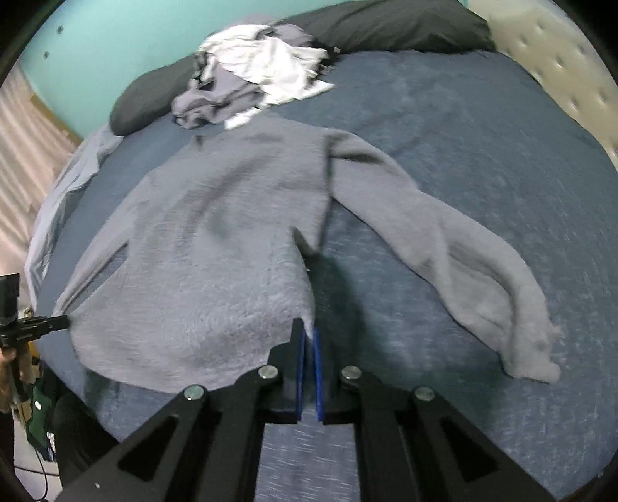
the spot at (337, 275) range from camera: 26.0 cm
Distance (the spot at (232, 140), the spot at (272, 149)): 14.8 cm
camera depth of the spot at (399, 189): 25.6 cm
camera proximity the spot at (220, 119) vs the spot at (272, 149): the spot at (272, 149)
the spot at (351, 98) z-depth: 42.5 cm
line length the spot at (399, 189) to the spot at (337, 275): 12.6 cm
